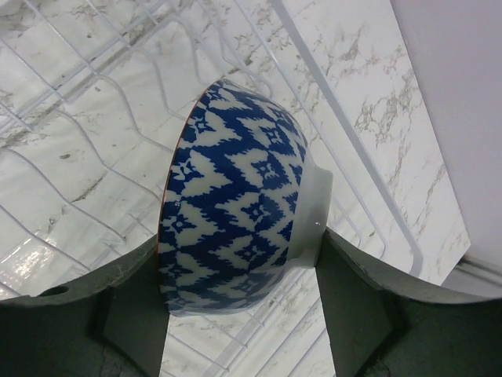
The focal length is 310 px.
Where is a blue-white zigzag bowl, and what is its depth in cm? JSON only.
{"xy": [246, 204], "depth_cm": 10.6}
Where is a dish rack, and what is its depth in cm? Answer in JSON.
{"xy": [103, 78], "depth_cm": 23.9}
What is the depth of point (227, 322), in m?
0.34
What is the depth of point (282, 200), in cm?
11.3
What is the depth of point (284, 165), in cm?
11.6
